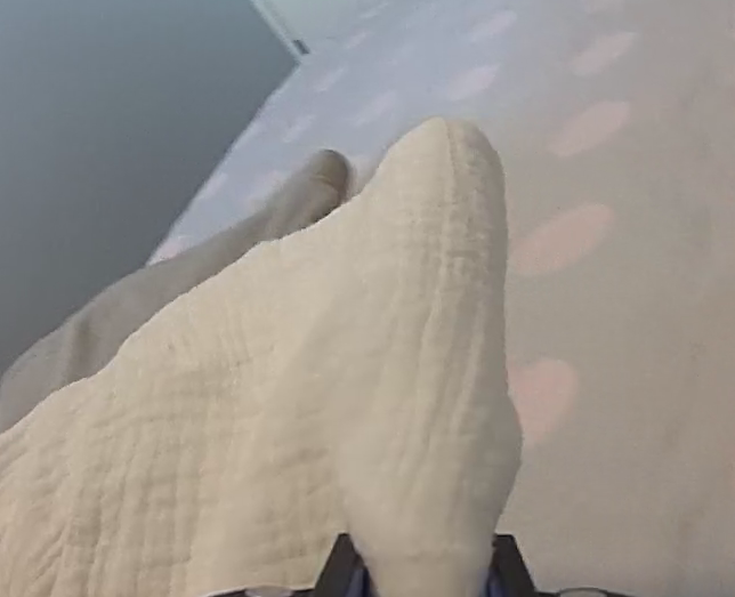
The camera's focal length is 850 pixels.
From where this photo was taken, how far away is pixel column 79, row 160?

208.3cm.

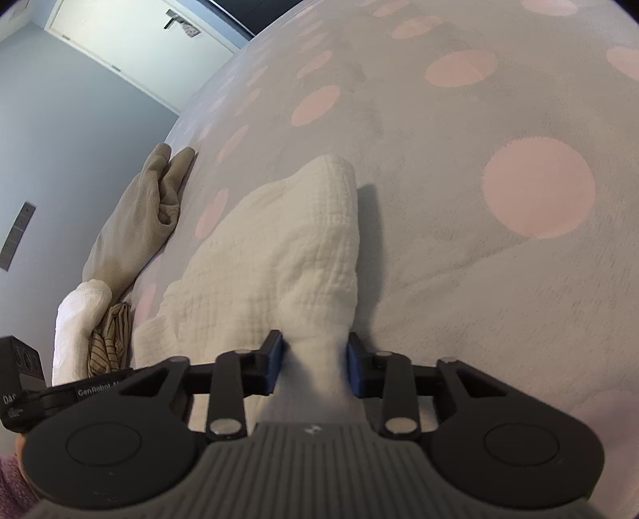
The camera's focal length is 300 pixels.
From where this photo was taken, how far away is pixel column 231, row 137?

47.1cm.

